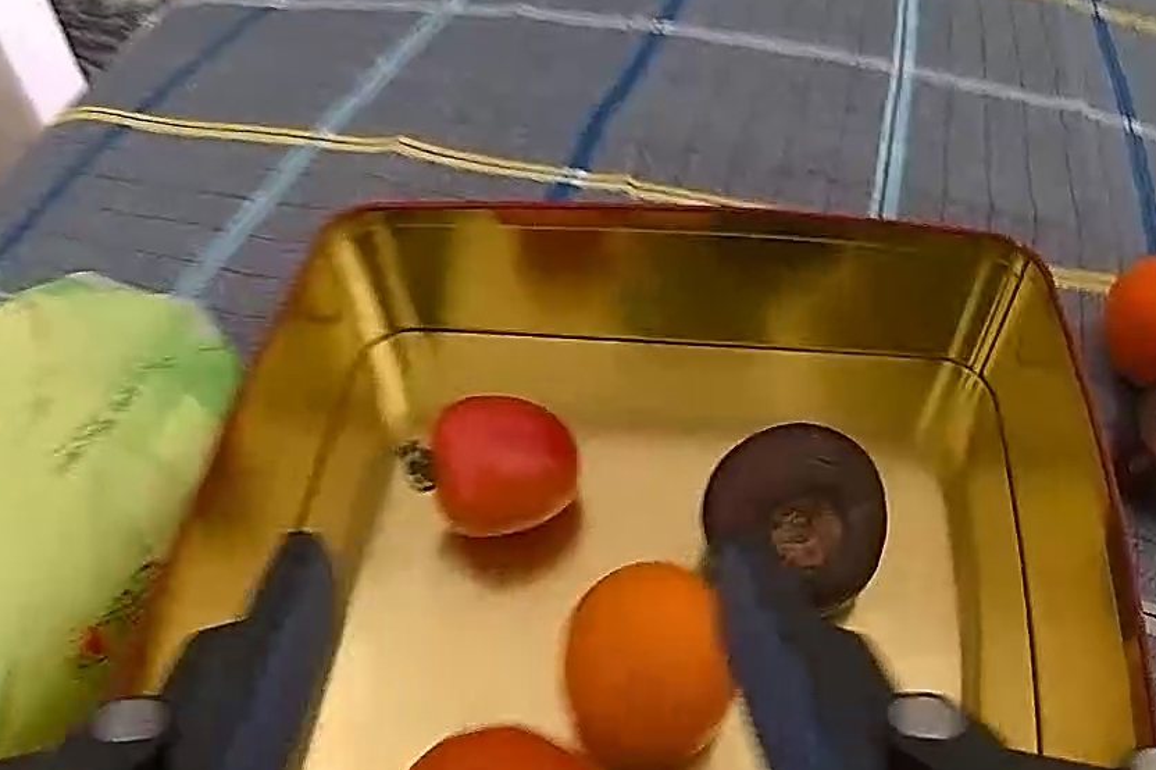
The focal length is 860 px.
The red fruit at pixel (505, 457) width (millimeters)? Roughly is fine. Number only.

32

